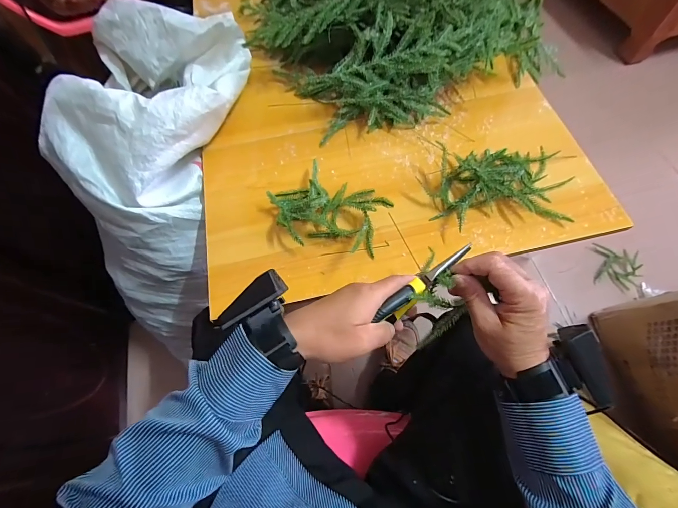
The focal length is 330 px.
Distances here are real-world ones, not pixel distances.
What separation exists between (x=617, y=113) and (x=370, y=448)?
1.87 meters

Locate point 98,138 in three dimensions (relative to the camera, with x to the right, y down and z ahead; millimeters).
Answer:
(-342, -164, 463)

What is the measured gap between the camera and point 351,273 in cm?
44.5

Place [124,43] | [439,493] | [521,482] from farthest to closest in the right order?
1. [124,43]
2. [439,493]
3. [521,482]

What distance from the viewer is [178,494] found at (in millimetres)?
272

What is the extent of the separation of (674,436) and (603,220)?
1.611ft

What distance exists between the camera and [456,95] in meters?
0.58

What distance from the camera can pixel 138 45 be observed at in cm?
63.3

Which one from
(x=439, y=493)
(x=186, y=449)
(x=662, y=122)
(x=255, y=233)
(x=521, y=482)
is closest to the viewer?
(x=186, y=449)

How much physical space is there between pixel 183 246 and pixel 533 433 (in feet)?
1.72

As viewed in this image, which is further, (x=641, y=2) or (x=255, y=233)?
(x=641, y=2)

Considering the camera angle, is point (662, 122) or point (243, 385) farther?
point (662, 122)

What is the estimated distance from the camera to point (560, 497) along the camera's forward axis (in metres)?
0.28

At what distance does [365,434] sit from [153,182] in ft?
1.69

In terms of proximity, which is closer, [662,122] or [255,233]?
[255,233]

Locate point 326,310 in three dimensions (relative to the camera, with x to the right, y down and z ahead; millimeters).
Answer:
(-12, 51, 297)

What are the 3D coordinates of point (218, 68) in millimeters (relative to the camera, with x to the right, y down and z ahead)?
(-226, -347, 609)

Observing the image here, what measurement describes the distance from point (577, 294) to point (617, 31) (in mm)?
1168

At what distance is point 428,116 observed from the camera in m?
0.55

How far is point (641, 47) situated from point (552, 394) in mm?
1533

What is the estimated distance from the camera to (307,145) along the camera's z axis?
1.776 ft

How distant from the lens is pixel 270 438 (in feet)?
1.42

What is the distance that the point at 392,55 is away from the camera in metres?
0.50
